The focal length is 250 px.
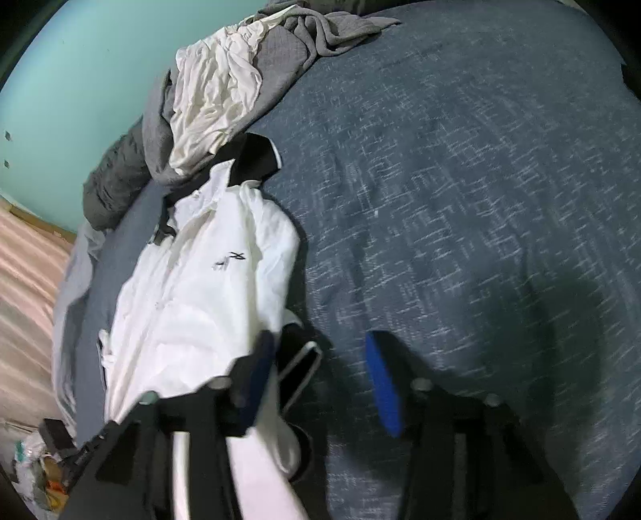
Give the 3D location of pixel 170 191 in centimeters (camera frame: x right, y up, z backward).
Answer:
(-30.0, 16.6, -40.6)

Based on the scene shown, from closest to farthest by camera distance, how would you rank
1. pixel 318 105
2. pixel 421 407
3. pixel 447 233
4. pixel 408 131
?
pixel 421 407, pixel 447 233, pixel 408 131, pixel 318 105

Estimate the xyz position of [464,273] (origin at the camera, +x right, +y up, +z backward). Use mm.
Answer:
(68, 0, -102)

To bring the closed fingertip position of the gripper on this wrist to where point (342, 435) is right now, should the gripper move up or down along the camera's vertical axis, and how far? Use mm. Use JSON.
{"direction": "down", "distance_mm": 45}

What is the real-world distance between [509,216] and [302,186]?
0.482ft

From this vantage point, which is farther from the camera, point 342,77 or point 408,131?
point 342,77

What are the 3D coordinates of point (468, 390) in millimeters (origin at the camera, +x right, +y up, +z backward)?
(64, -51, -84)

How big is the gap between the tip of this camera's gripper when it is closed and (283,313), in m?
0.026

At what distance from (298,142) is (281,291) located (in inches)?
6.39

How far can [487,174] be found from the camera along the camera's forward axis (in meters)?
0.107

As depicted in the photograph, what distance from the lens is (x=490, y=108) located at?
0.116 metres

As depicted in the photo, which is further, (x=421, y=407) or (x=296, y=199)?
(x=296, y=199)

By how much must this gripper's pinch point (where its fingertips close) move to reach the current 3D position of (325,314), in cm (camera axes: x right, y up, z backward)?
(0.2, 1.5, -0.4)

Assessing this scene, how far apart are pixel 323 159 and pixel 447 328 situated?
0.156 meters

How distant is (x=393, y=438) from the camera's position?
3.65 inches

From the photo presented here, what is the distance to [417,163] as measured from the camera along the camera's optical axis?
0.446 ft

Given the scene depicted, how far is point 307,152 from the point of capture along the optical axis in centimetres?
20.2

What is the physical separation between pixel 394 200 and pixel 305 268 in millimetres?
68

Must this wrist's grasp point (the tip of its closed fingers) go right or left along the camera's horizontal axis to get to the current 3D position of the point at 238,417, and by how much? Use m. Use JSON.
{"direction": "left", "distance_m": 0.026}

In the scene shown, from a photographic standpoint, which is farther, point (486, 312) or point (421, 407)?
point (486, 312)

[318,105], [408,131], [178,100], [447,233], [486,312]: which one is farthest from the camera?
[178,100]

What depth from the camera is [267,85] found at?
0.326 metres

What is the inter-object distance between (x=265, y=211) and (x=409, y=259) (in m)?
0.102

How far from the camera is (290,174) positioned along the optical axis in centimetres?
20.0

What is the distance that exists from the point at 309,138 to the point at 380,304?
0.578ft

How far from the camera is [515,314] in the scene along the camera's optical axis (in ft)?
0.271

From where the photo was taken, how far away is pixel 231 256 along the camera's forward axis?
158 millimetres
